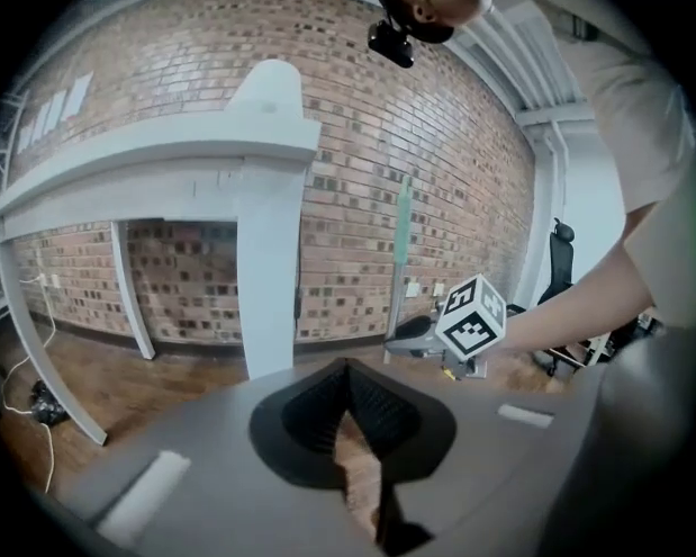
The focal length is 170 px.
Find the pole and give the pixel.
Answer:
(403, 253)

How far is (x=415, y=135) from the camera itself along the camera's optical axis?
72.6 centimetres

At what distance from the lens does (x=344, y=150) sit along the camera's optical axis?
640mm

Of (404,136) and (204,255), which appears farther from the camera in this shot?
(404,136)

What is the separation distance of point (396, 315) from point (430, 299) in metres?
0.977

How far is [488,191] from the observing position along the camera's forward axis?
1.079 metres

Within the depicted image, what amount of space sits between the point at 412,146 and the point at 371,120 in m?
0.261

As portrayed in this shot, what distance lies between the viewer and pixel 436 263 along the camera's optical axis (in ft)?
3.442

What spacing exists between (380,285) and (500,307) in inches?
29.52

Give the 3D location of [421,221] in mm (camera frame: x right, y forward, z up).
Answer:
(421, 903, 329)

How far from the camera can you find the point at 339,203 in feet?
2.335

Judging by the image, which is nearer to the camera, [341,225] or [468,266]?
[341,225]

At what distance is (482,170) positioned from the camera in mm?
990

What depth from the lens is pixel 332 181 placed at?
670 millimetres

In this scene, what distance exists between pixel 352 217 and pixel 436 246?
61.0 cm

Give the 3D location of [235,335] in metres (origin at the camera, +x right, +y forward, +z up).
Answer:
(-0.550, 0.717, -0.284)

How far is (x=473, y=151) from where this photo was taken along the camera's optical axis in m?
0.905

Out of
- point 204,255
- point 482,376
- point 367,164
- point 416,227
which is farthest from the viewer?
point 416,227
